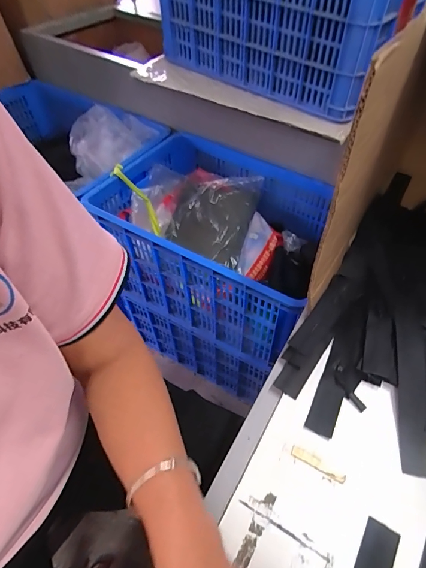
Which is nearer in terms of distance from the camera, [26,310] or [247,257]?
[26,310]

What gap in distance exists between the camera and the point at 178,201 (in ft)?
3.37

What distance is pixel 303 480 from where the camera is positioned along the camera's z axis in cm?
33.9

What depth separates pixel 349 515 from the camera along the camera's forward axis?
0.32m

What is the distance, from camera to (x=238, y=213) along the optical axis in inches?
36.99

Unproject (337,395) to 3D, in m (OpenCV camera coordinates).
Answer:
(0.145, 0.130, 0.388)

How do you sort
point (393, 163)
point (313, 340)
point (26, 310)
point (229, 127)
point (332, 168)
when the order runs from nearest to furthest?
point (26, 310) → point (313, 340) → point (393, 163) → point (332, 168) → point (229, 127)

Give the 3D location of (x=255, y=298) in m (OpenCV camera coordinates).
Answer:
(0.094, 0.032, 0.738)

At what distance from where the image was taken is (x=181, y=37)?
92.5 cm

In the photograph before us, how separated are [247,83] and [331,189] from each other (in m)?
0.34

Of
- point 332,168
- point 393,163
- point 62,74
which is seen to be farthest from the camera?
point 62,74

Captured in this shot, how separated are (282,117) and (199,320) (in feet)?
1.80

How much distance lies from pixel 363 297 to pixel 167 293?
1.904 feet

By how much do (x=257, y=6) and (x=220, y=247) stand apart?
52.3 centimetres

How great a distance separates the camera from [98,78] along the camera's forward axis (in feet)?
3.53

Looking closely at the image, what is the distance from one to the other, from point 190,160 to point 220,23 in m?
0.34

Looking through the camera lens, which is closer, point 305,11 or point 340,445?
point 340,445

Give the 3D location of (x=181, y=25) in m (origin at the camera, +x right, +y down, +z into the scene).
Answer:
(-0.073, -0.645, 0.904)

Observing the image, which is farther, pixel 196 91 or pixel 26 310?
pixel 196 91

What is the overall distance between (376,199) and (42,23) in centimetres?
126.7

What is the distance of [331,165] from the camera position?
2.723 feet

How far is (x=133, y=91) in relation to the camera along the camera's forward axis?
3.332 ft

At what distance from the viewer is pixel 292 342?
42.7 centimetres
